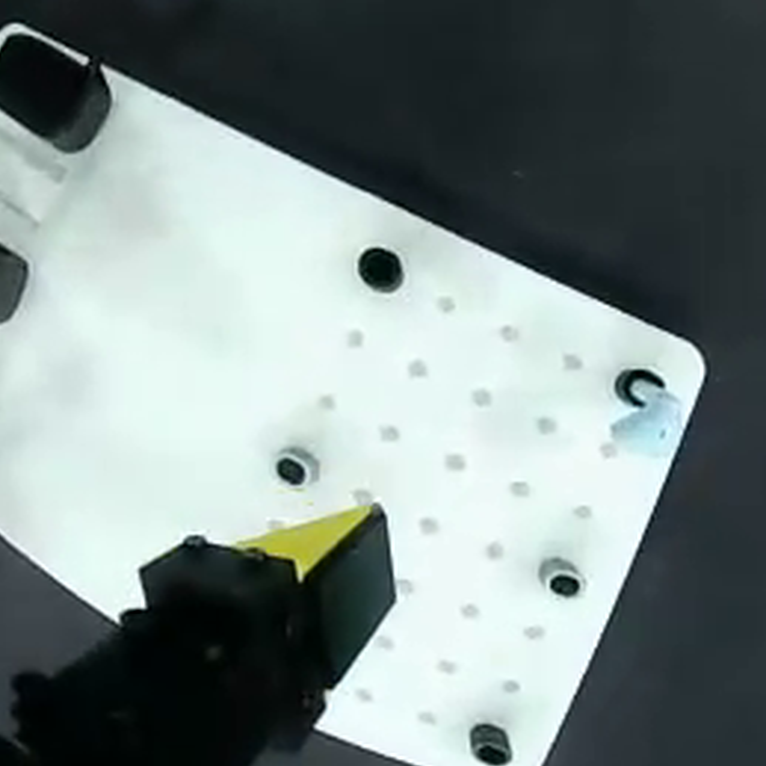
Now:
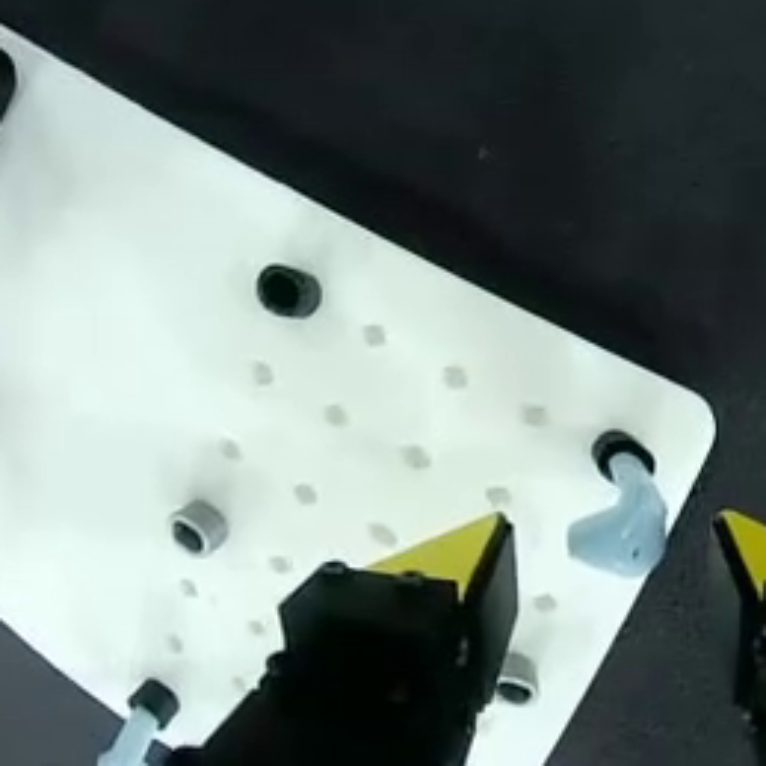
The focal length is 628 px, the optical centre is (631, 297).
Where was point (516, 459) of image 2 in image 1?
[558, 395]
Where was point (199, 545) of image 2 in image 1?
[301, 479]
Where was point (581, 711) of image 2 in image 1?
[612, 624]
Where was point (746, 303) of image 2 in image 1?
[721, 276]
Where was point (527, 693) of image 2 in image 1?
[576, 587]
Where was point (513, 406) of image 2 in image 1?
[554, 355]
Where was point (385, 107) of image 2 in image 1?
[443, 135]
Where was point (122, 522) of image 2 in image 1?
[217, 470]
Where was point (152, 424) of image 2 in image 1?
[250, 385]
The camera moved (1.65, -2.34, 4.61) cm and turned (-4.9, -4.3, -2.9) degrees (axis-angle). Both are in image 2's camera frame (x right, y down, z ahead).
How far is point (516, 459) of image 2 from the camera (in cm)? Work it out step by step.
In image 1: (558, 395)
Lens distortion: small
Corrected for the turn = (558, 395) rotated by (4.9, 4.3, 2.9) degrees = (602, 338)
Disparity in y = 338 - 459 = -121 px
Pixels from centre = 338 - 297 = 41 px
Depth = (focal length * move down - pixels from centre * move ahead) / disparity = (628 * (-2.34) - 41 * 4.61) / (-121) = (-1469.52 - 189.01) / (-121) = -1658.53 / (-121) = 13.7 cm
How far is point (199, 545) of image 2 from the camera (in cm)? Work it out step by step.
In image 1: (301, 479)
Lens distortion: too large to triangulate
Estimated depth ~ 10.4 cm
